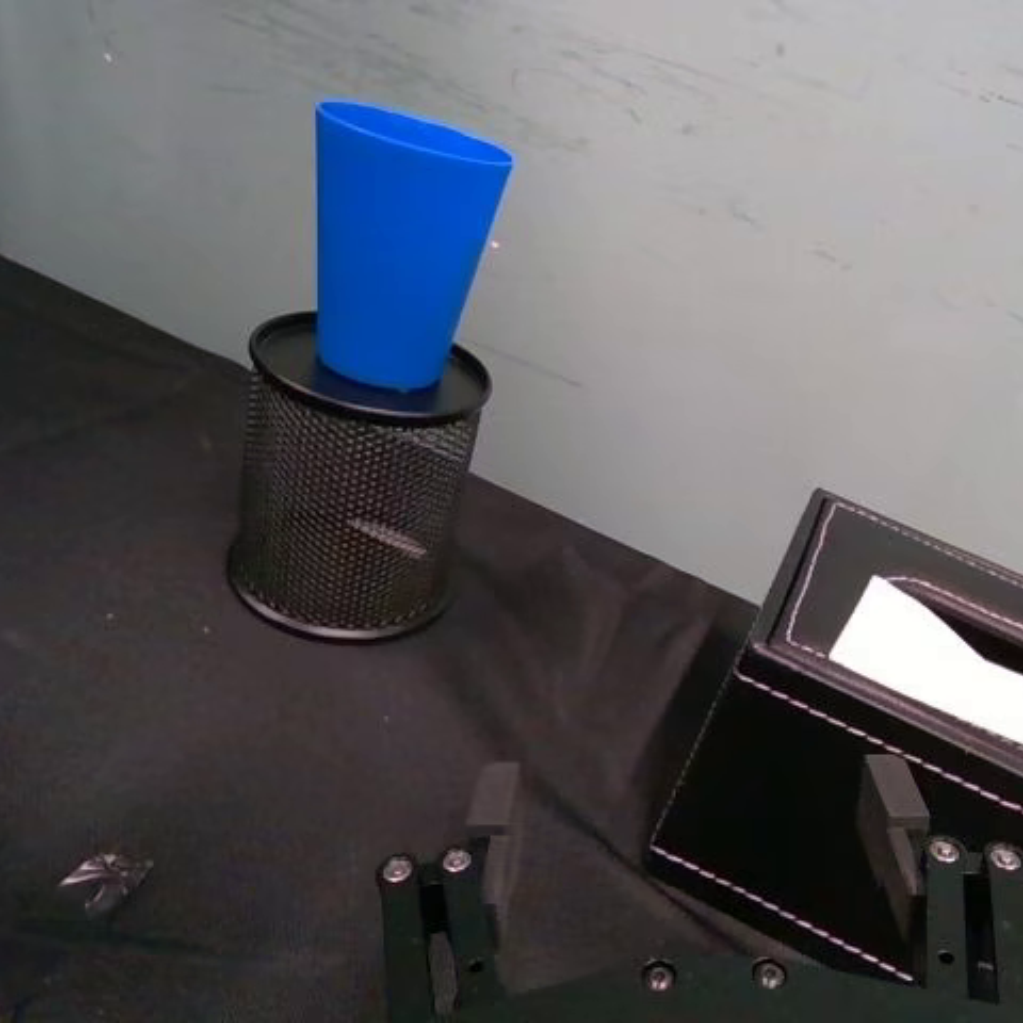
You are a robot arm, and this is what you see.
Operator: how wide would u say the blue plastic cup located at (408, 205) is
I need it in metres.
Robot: 0.050
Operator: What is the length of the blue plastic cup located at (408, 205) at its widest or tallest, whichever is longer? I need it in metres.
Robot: 0.095
